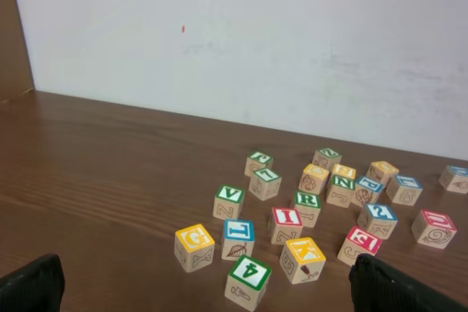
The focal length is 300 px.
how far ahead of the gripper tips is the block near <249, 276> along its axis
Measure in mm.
Close to 120 mm.

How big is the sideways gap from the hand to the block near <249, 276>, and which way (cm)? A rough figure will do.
4 cm to the right, approximately.

